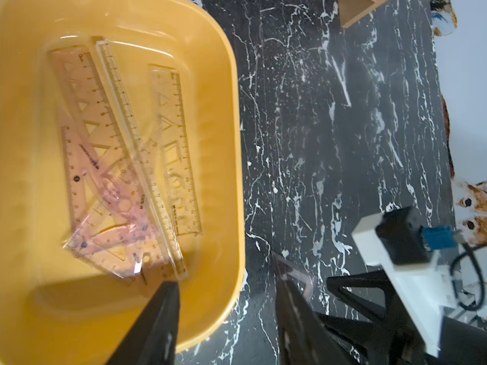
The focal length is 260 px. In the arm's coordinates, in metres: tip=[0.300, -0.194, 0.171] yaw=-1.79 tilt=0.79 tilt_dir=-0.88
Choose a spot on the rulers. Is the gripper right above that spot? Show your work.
Rulers: at (126, 116)
Spot straight below the gripper: (137, 230)
Offset right in the image ≈ -0.014 m
Offset up in the image ≈ 0.095 m
Image right, in the arm's axes = (cos(yaw), sin(yaw)) = (cos(-1.79), sin(-1.79)) = (-0.217, -0.976)
Image up, in the arm's axes = (-sin(yaw), cos(yaw)) = (0.976, -0.217)
Move = offset right · image right + offset up · image up = -0.014 · (-0.217, -0.976) + 0.095 · (0.976, -0.217) = (0.096, -0.007) m
Target = tip + move = (0.300, -0.194) + (0.096, -0.007) = (0.396, -0.201) m
Distance to move = √(0.096² + (-0.007)²) = 0.096 m
Lined up (within 0.02 m)? 0.096 ≥ 0.02, so no
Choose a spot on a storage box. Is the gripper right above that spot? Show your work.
Storage box: at (3, 124)
Spot straight below the gripper: (137, 230)
Offset right in the image ≈ -0.089 m
Offset up in the image ≈ 0.072 m
Image right, in the arm's axes = (cos(yaw), sin(yaw)) = (cos(-1.79), sin(-1.79)) = (-0.217, -0.976)
Image up, in the arm's axes = (-sin(yaw), cos(yaw)) = (0.976, -0.217)
Move = offset right · image right + offset up · image up = -0.089 · (-0.217, -0.976) + 0.072 · (0.976, -0.217) = (0.090, 0.071) m
Target = tip + move = (0.300, -0.194) + (0.090, 0.071) = (0.390, -0.123) m
Distance to move = √(0.090² + 0.071²) = 0.115 m
Lined up (within 0.02 m)? 0.115 ≥ 0.02, so no
